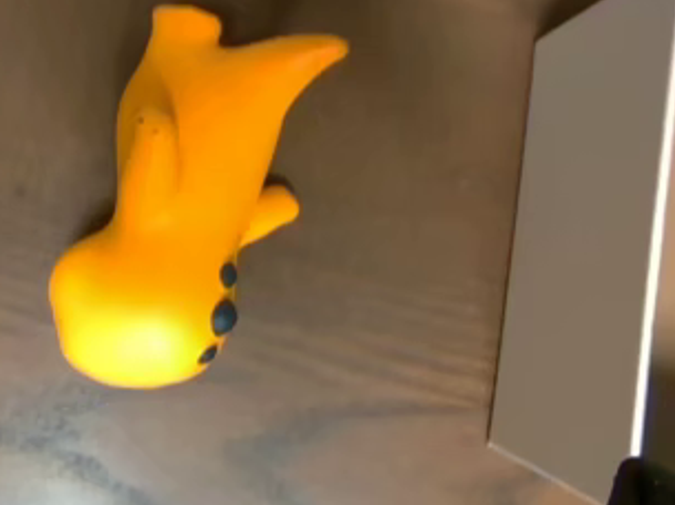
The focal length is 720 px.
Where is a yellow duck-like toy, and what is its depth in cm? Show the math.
Location: (144, 280)
Edge pixels: (119, 387), (252, 44)
Span in pixels = √((252 − 119)² + (387 − 44)²) = 368 px
Actual span ≈ 13.2 cm
Depth = focal length × actual span / span in pixels = 720 × 13.2 / 368 = 25.8 cm
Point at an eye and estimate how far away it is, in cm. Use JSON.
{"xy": [222, 315], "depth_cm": 25.2}
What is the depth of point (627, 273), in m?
0.24
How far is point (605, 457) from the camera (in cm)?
23.6
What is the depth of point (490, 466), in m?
0.32
